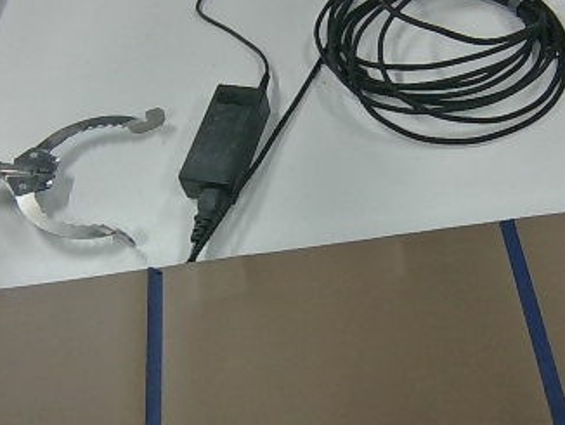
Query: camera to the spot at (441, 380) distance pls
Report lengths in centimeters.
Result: The distance from the camera to the spot at (441, 380) is 47.1 cm.
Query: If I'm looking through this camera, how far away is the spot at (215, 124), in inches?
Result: The camera is separated from the spot at (215, 124) by 26.9 in.
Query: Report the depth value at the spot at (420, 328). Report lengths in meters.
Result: The spot at (420, 328) lies at roughly 0.492 m from the camera.
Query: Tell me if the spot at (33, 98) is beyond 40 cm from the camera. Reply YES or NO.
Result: YES
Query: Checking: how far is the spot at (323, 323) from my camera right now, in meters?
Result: From where the picture was taken, the spot at (323, 323) is about 0.505 m away.
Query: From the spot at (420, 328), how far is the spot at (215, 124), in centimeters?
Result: distance from the spot at (420, 328) to the spot at (215, 124) is roughly 27.9 cm
